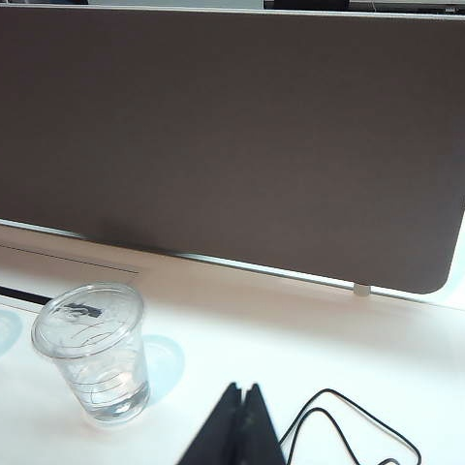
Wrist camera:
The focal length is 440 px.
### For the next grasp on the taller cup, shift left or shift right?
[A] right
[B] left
B

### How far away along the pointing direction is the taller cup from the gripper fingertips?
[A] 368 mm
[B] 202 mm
B

